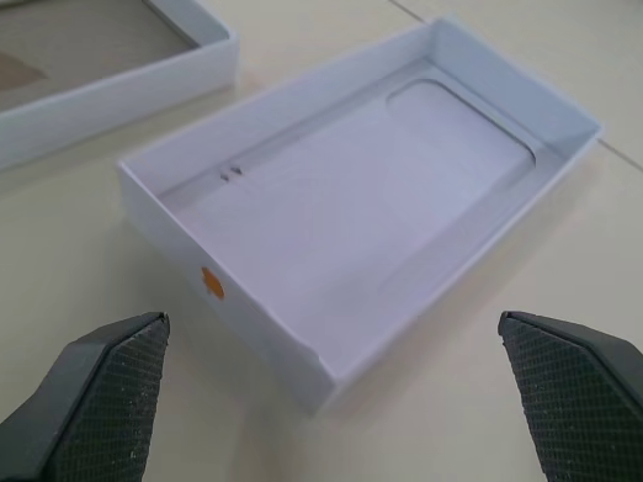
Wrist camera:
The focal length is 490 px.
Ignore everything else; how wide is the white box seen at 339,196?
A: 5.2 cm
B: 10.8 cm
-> B
